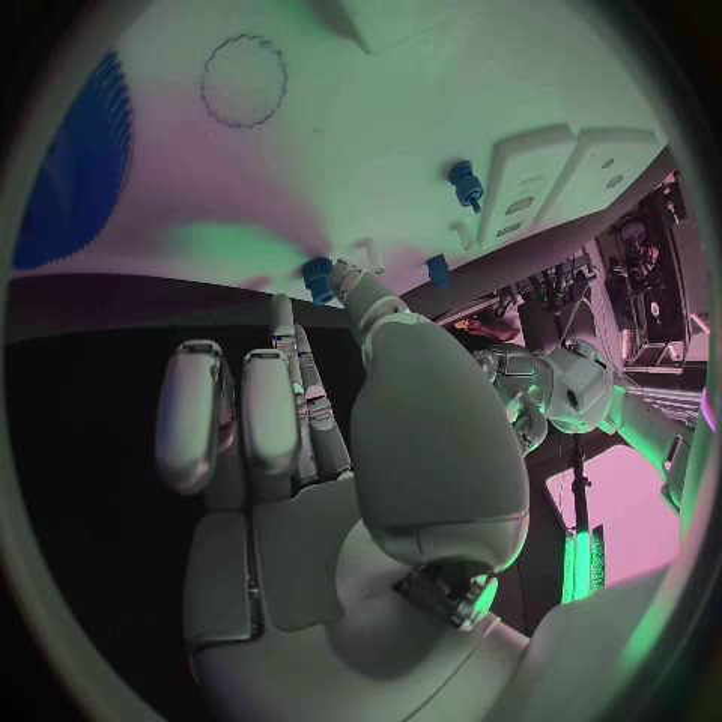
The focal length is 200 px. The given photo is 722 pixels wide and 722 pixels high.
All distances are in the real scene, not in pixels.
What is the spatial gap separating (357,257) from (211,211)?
0.102m

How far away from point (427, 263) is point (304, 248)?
129mm

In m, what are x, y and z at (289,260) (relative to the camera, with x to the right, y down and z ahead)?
(-0.041, -0.050, 0.115)

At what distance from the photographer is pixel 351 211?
94 millimetres

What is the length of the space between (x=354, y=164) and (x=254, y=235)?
0.053 metres

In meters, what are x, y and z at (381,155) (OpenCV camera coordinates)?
(0.010, -0.068, 0.067)

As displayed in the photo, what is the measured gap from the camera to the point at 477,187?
0.249 ft

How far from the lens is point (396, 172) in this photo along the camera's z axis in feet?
0.251

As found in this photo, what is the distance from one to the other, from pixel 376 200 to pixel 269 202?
53mm

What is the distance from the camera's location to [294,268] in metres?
0.124

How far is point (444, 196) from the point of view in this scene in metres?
0.099

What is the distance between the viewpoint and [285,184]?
0.066m

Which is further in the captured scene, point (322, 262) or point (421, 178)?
point (322, 262)

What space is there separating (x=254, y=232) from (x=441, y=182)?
9.9 centimetres

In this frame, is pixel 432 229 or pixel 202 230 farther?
pixel 432 229

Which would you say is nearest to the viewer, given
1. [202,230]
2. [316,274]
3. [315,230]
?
[202,230]

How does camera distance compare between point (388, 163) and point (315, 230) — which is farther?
point (315, 230)

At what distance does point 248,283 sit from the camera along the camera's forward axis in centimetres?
11.8

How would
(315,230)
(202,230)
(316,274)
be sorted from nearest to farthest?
(202,230), (315,230), (316,274)

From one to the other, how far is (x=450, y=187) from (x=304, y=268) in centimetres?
10.0

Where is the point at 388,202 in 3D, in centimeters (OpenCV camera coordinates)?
(1.8, -6.8, 9.5)

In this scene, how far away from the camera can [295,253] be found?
0.111 meters

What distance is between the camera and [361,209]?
0.313 ft
